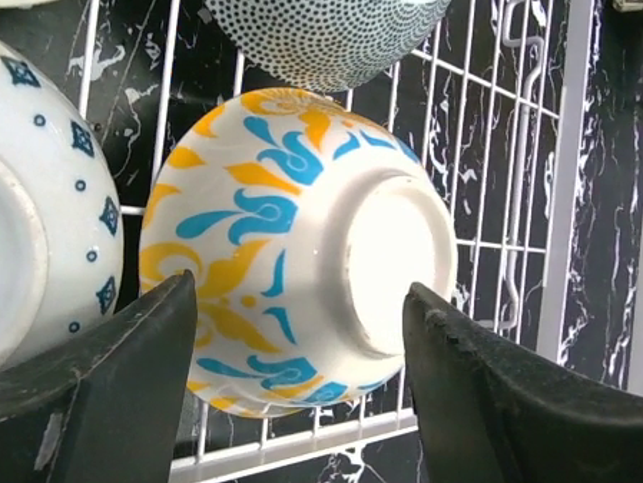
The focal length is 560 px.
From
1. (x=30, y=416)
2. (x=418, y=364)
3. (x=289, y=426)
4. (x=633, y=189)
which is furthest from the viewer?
(x=633, y=189)

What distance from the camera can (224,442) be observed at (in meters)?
0.25

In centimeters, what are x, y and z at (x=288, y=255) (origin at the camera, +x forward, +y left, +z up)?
(15.3, 0.9, -0.4)

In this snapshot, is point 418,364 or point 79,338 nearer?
point 79,338

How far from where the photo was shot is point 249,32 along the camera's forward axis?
0.18 metres

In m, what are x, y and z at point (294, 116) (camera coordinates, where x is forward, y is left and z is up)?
(0.174, 0.009, 0.039)

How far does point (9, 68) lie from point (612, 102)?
0.52 meters

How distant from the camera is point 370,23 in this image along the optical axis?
0.18 meters

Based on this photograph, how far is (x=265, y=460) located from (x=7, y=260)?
13.5 cm

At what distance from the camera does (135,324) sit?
10.9 cm

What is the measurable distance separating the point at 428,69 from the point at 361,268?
0.696 feet

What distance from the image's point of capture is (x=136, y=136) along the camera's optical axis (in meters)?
0.21

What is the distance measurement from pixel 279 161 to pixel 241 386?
7.0 centimetres

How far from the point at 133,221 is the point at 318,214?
0.289 feet

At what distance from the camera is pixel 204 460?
0.631 ft

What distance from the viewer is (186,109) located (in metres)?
0.23

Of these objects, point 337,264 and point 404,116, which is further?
point 404,116

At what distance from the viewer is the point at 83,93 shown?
0.20m

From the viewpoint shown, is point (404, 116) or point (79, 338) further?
point (404, 116)

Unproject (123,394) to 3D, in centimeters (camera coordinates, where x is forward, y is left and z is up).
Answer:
(9.4, 3.3, -2.6)

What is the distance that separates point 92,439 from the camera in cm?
8.0

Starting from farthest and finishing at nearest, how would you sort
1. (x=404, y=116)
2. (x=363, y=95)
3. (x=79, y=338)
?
(x=404, y=116), (x=363, y=95), (x=79, y=338)

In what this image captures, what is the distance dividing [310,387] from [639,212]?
0.52 m
